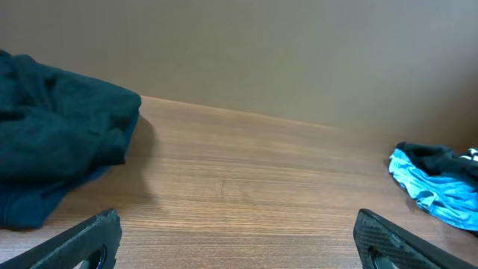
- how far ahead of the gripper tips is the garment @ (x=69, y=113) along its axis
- The garment @ (x=69, y=113) is 20.6 cm ahead.
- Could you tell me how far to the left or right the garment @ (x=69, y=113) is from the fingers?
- It comes to 21.0 cm left.
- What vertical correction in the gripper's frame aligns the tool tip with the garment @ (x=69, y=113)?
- Move the gripper 3.4 cm down.
